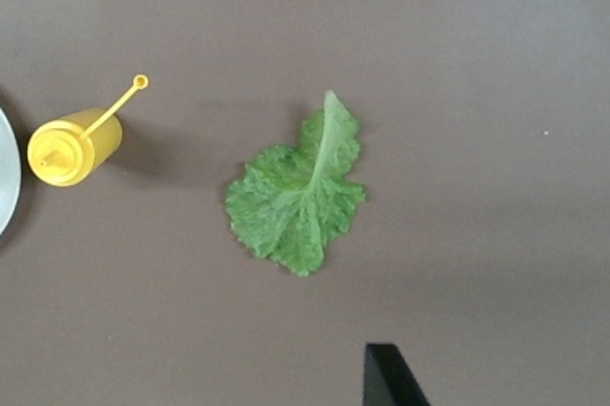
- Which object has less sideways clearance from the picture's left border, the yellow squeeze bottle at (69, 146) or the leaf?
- The yellow squeeze bottle.
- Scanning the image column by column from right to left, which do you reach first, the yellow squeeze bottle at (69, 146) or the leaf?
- The leaf.
